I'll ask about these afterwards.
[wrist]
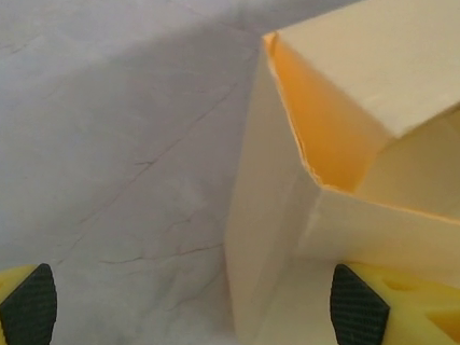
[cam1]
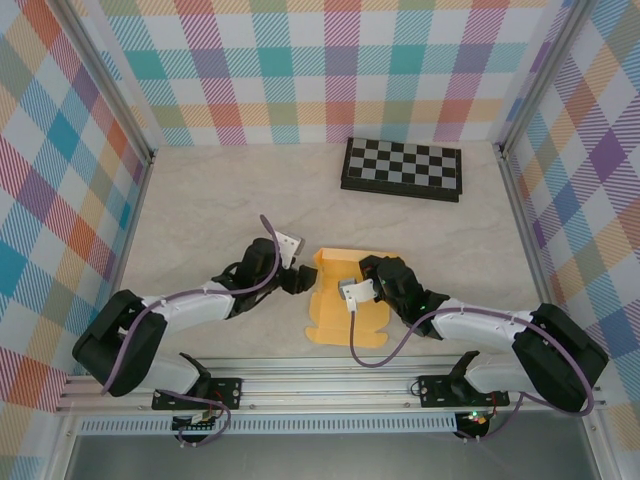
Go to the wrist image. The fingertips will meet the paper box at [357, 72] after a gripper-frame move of 3.7cm right, 4.2cm up and 2.2cm forward.
